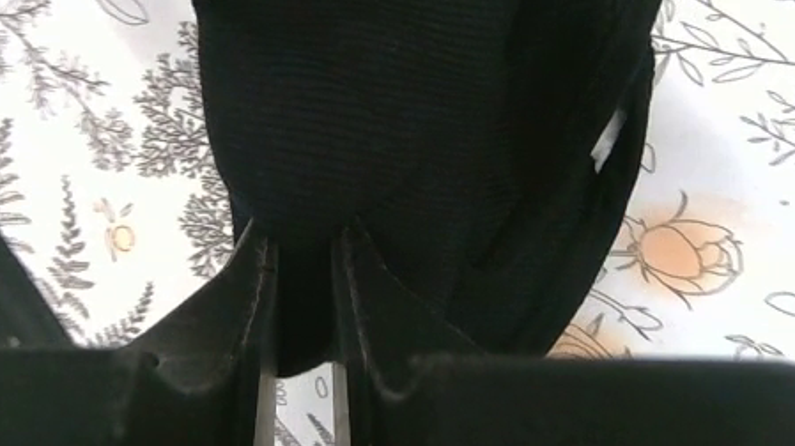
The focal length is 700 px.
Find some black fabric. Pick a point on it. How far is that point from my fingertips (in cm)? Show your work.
Where the fingertips would meet: pixel (309, 231), depth ~ 14.9 cm
Black fabric: pixel (415, 89), depth ~ 12.6 cm
Forward = object depth - fingertip depth = 12.6 - 14.9 = -2.3 cm
Right of the fingertips ~ 1.9 cm
Down from the fingertips ~ -2.9 cm
Distance = sqrt(forward**2 + right**2 + down**2) = sqrt((-2.3)**2 + 1.9**2 + (-2.9)**2) = 4.2 cm
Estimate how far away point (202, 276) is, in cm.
19.4
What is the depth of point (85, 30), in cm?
20.5
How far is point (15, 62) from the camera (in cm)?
21.7
